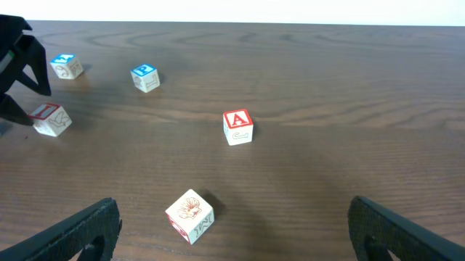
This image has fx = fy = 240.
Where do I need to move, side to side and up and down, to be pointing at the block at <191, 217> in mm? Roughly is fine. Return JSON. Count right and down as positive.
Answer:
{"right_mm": -34, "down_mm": 80}
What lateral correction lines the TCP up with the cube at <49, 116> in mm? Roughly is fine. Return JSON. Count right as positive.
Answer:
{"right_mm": -227}
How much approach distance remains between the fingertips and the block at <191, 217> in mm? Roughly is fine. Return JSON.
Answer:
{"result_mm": 79}
